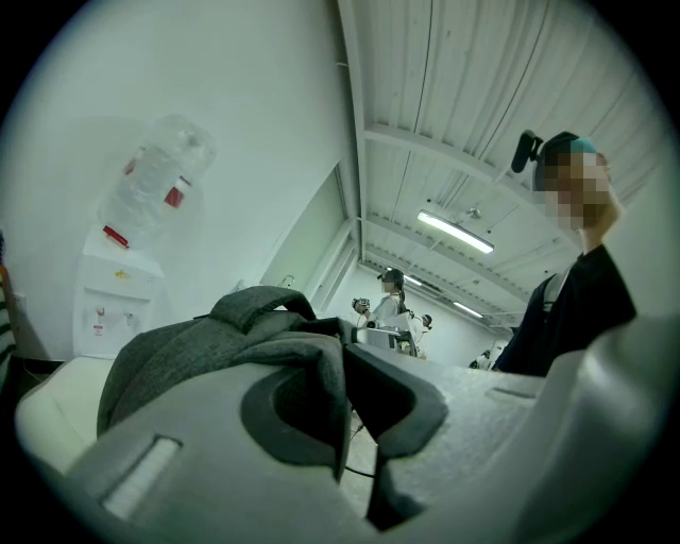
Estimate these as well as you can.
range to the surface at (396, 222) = 298 centimetres
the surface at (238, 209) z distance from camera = 88 centimetres
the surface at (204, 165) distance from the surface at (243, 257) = 76 centimetres
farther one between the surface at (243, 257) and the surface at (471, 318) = The surface at (471, 318)
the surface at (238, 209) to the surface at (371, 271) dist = 363 centimetres
